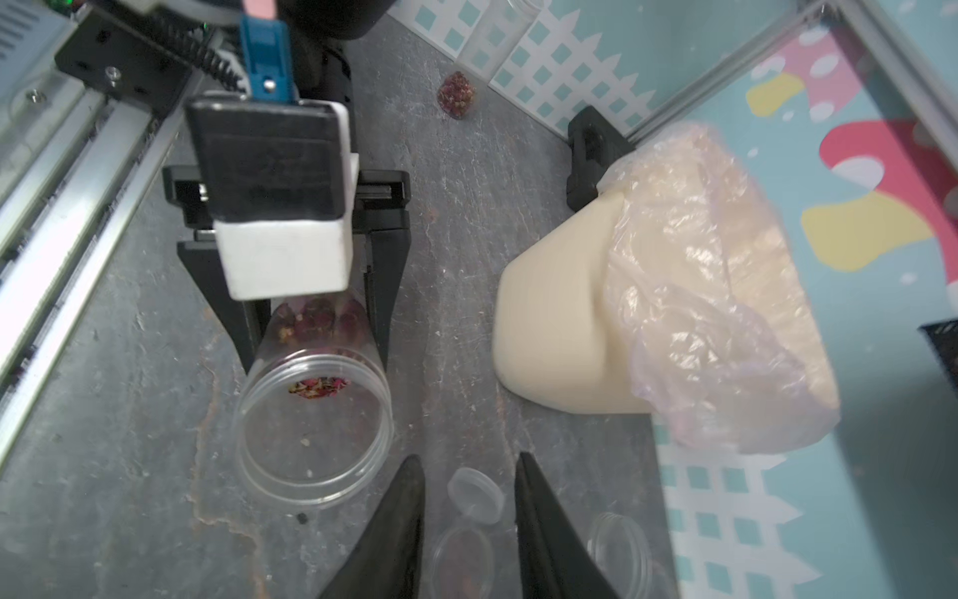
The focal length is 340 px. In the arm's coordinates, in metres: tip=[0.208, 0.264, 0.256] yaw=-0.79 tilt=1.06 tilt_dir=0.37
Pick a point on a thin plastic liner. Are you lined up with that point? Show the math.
Thin plastic liner: at (706, 304)
Spot straight below the gripper: (300, 470)
Gap right in the image ≈ 0.165 m
Gap up in the image ≈ 0.088 m
Image right, in the arm's axes = (cos(yaw), sin(yaw)) = (cos(-0.79), sin(-0.79)) = (0.704, -0.710)
Image up, in the arm's axes = (-sin(yaw), cos(yaw)) = (0.710, 0.704)
Move = gap right * image right + gap up * image up = 0.165 * (0.704, -0.710) + 0.088 * (0.710, 0.704) = (0.179, -0.055) m
Target = tip + move = (0.208, 0.264) + (0.179, -0.055) = (0.387, 0.209) m
Length of the move = sqrt(0.179^2 + (-0.055)^2) = 0.187 m
Lined up (within 0.02 m)? 0.187 >= 0.02, so no
